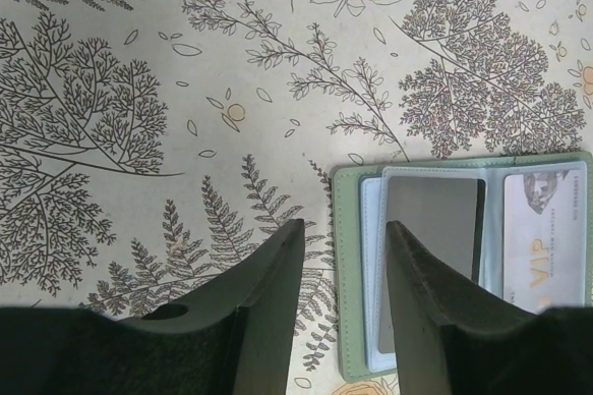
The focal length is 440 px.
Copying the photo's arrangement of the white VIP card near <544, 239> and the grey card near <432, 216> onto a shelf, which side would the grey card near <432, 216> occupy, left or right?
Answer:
left
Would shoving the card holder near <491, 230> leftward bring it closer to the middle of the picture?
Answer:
yes
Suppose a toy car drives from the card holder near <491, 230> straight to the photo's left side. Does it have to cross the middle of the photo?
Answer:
yes
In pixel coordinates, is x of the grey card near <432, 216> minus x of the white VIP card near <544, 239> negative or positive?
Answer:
negative
